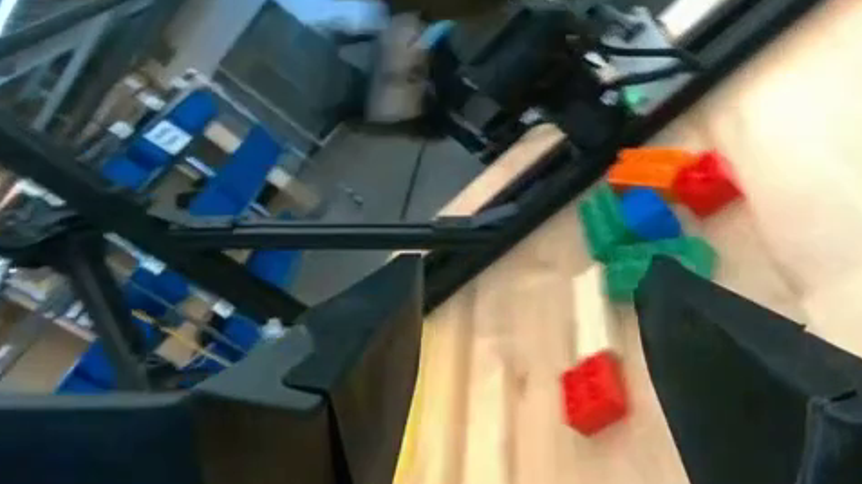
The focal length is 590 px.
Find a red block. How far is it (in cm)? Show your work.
Position in the image: (593, 380)
Edges: (588, 357), (599, 428)
Size in pixels = √((599 − 588)² + (428 − 357)²) = 72 px
True size ≈ 3.7 cm
Depth = focal length × true size ÷ size in pixels = 590 × 3.7 ÷ 72 = 30.3 cm
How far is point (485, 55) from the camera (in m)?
0.43
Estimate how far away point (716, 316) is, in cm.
7.9
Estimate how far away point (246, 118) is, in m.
4.33
